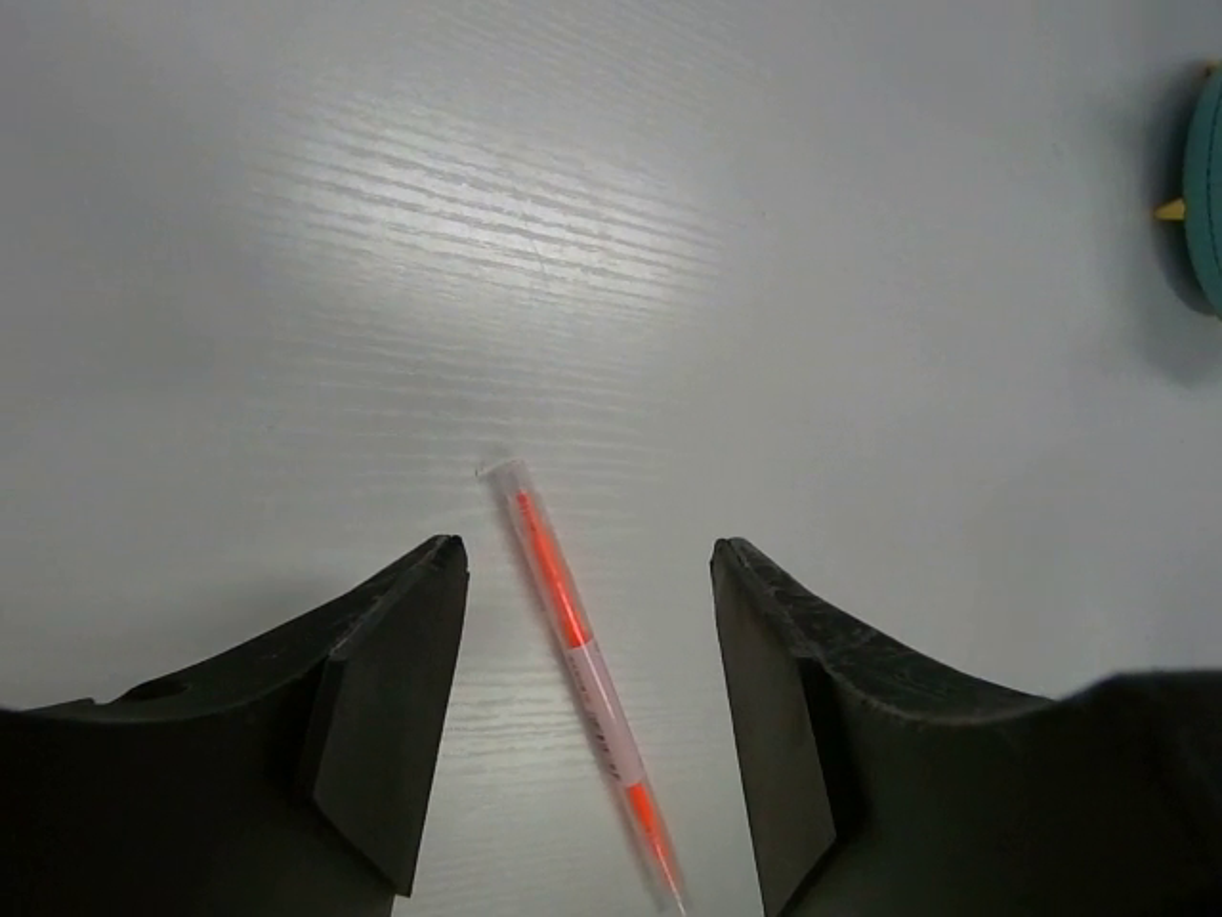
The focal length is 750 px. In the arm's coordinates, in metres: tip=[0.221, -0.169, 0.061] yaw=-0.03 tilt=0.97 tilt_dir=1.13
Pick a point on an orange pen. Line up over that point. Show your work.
Orange pen: pixel (573, 660)
Where the gripper would land: (489, 526)
Error right in the image ≈ 0.024 m
Error up in the image ≈ -0.039 m
Image right, in the arm's axes = (cos(yaw), sin(yaw)) = (cos(-0.03), sin(-0.03)) = (1.000, -0.030)
Image up, in the arm's axes = (-sin(yaw), cos(yaw)) = (0.030, 1.000)
Move = error right × image right + error up × image up = 0.024 × (1.000, -0.030) + (-0.039) × (0.030, 1.000) = (0.023, -0.040) m
Goal = tip + move = (0.221, -0.169) + (0.023, -0.040) = (0.244, -0.209) m
Distance to move = √(0.023² + (-0.040)²) = 0.046 m
Lined up before the move (within 0.02 m)? 0.046 ≥ 0.02, so no
